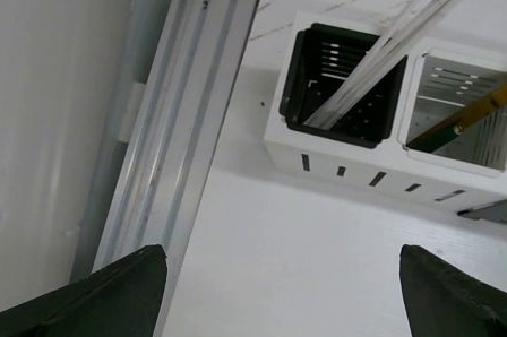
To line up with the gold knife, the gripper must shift right.
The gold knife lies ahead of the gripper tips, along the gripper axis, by 20cm.
